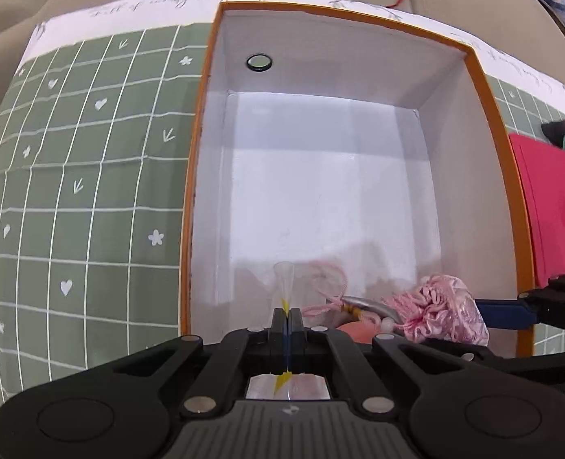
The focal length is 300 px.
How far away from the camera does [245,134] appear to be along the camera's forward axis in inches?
10.70

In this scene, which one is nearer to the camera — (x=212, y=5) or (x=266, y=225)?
(x=266, y=225)

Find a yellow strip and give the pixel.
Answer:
[285,303]

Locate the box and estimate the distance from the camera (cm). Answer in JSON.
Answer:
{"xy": [430, 143], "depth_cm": 28.3}

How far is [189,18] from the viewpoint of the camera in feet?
1.007

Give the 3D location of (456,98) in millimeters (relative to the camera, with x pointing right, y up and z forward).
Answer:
(158, 123, 228)

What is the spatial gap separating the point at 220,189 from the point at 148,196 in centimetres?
6.7

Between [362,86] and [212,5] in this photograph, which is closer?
[362,86]

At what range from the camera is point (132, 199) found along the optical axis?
9.81 inches

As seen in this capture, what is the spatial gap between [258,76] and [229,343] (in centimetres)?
24.6

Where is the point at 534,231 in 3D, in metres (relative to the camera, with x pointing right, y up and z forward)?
(0.172, 0.001, 0.155)

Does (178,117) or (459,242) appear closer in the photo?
(459,242)

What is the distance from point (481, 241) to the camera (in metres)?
0.209

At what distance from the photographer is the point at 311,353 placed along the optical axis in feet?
0.306

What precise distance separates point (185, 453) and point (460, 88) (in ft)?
0.990

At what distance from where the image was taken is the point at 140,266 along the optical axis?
238 mm

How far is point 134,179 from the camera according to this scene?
9.98 inches

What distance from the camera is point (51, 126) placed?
257 mm

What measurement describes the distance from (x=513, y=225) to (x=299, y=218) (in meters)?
0.174
